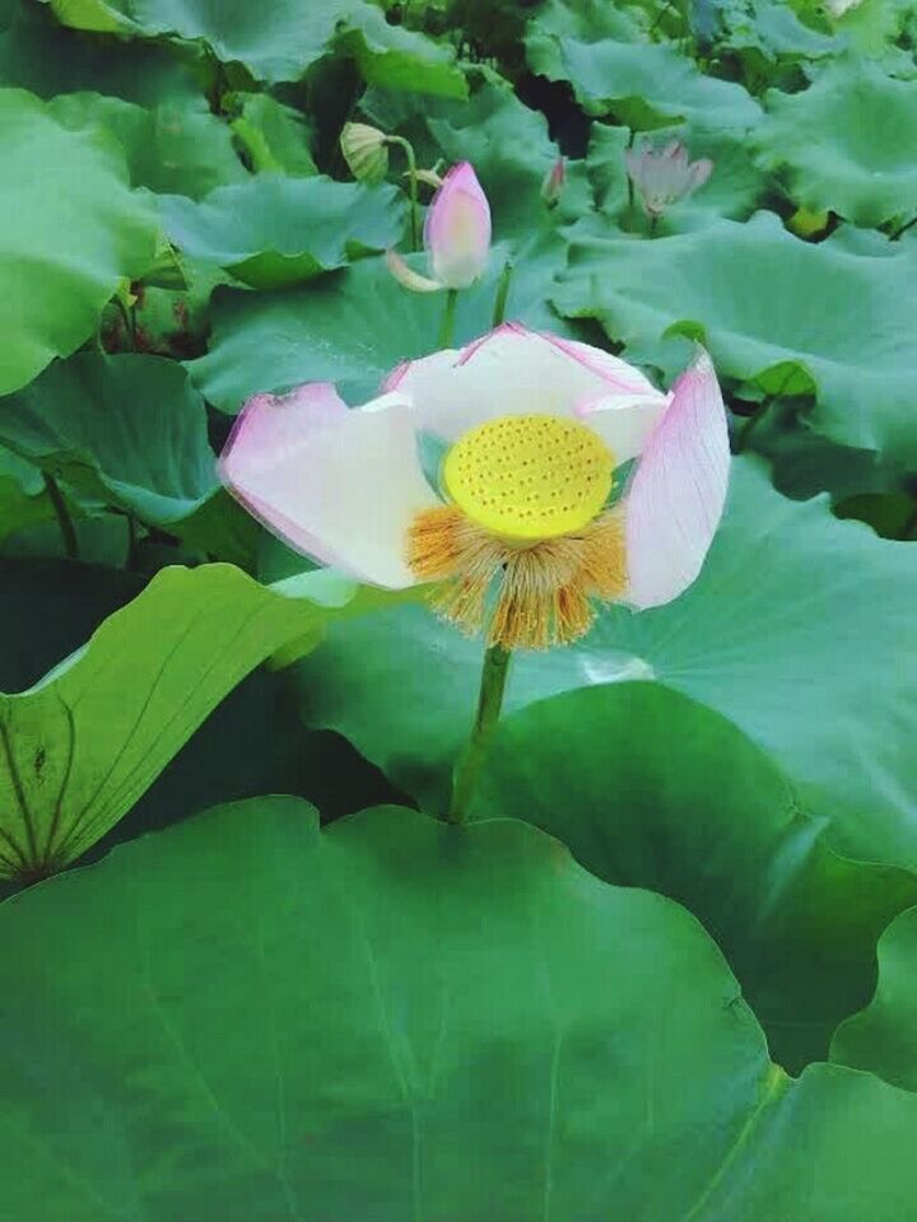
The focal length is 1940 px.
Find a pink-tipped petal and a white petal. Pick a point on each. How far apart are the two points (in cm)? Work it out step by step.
Pink-tipped petal: pixel (676, 490), depth ≈ 68.2 cm
White petal: pixel (513, 379), depth ≈ 75.6 cm
Gap across the image ≈ 7.3 cm
Depth gap = 75.6 - 68.2 = 7.4 cm
Distance = √(gap across the image² + depth gap²) = √(7.3² + 7.4²) = 10.4 cm
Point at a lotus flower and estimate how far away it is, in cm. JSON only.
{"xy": [496, 480], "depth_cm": 73.4}
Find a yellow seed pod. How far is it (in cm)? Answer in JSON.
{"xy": [530, 476], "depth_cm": 73.3}
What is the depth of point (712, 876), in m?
0.873
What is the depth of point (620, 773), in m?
0.885
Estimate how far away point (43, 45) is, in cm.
169.2
